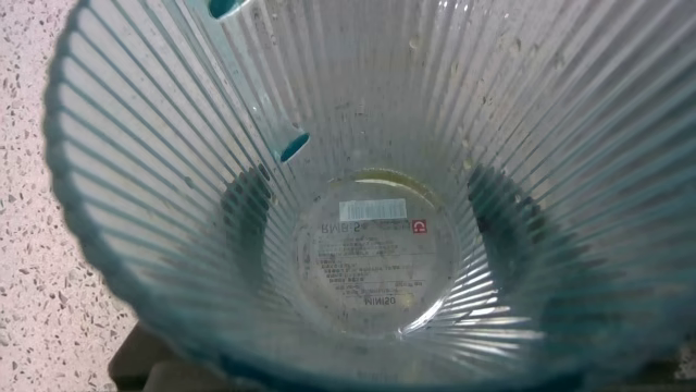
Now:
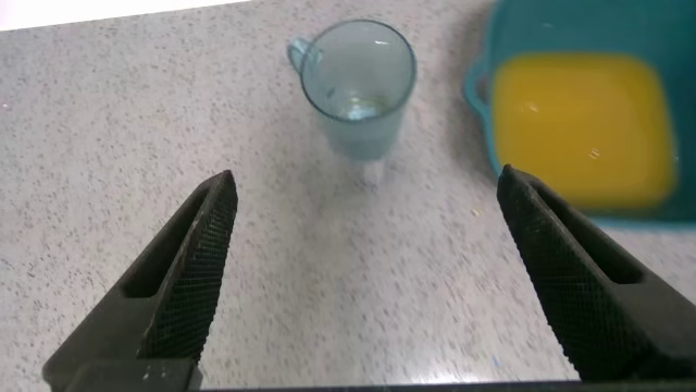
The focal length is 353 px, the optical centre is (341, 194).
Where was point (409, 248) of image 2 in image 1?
out of view
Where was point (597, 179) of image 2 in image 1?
out of view
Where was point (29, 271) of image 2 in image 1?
out of view
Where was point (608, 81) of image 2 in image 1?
out of view
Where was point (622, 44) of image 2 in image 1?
out of view
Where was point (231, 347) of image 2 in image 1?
out of view
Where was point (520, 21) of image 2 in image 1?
out of view
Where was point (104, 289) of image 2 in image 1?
out of view
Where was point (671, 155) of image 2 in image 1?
out of view
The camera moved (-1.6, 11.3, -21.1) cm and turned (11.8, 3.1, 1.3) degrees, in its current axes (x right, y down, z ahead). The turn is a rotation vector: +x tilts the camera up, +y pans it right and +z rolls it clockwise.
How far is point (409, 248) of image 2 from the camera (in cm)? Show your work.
Same point in image 1: out of view, so can't triangulate
Depth by eye ≈ 32.6 cm
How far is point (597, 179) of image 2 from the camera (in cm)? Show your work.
Same point in image 1: out of view, so can't triangulate
Depth by eye ≈ 32.1 cm
